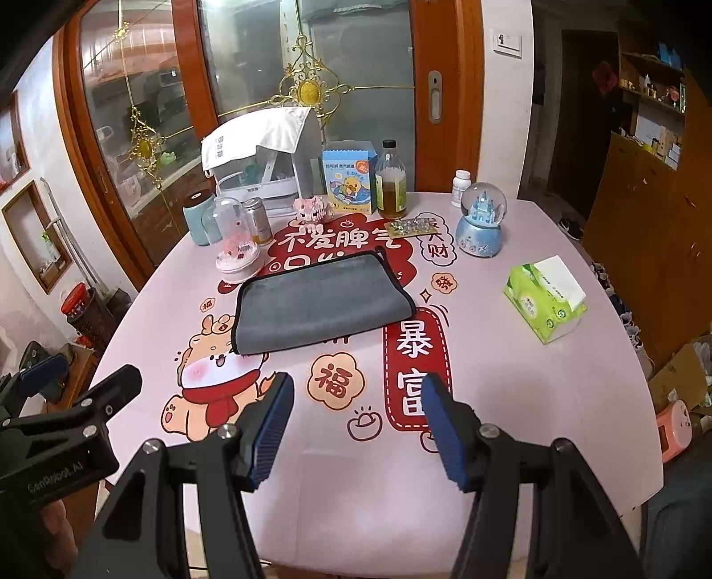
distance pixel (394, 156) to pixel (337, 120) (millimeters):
269
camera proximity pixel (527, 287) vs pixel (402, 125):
pixel (527, 287)
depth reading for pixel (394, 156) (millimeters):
550
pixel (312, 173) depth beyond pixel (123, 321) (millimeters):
201
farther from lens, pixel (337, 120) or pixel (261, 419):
pixel (337, 120)
